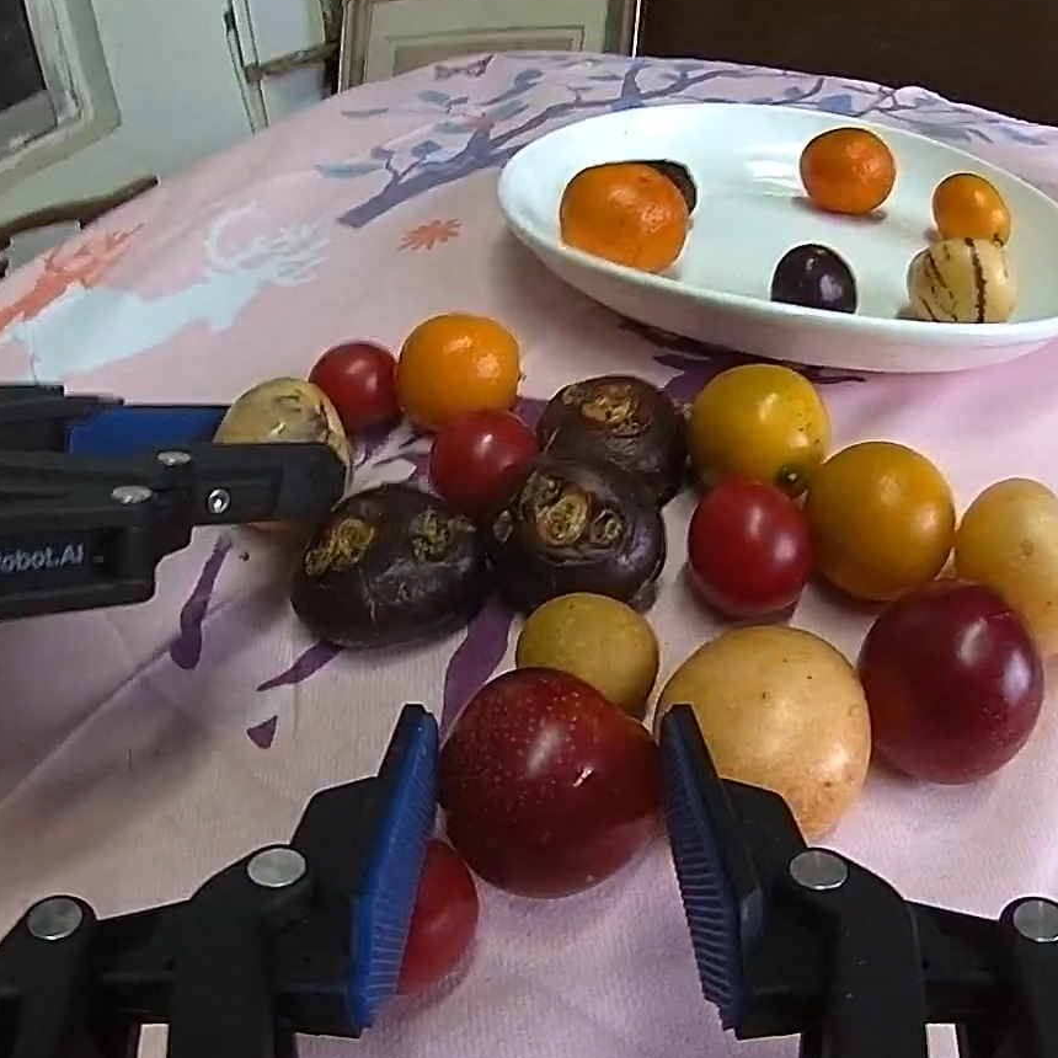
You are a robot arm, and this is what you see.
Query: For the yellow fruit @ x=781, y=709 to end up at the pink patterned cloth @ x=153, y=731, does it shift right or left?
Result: Left.
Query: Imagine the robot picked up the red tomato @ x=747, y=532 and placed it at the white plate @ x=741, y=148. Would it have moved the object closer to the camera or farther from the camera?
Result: Farther.
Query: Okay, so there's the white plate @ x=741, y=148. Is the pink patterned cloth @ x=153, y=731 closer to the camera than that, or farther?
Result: Closer.
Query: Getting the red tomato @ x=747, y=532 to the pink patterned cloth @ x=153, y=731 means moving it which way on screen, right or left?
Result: Left.
